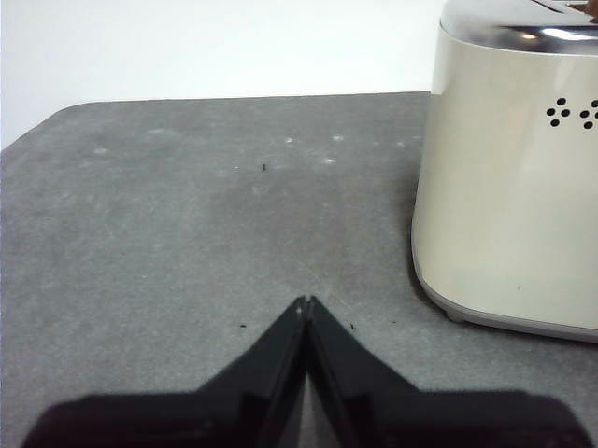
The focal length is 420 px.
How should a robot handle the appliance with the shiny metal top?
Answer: It should make sure the appliance is unplugged and cool, then hold it gently by its sides.
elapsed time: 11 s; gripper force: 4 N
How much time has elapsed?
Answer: The elapsed time is 11 seconds.
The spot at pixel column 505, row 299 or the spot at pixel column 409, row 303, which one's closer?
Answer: the spot at pixel column 505, row 299
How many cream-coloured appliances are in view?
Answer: There is one cream-coloured appliance in view.
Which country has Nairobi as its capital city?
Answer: Nairobi is the capital city of Kenya.
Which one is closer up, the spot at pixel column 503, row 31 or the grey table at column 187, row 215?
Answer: the spot at pixel column 503, row 31
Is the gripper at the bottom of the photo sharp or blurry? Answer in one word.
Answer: Blurry
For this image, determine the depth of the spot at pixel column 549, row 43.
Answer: 171 mm
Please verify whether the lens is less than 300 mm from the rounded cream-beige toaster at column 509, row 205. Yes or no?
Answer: yes
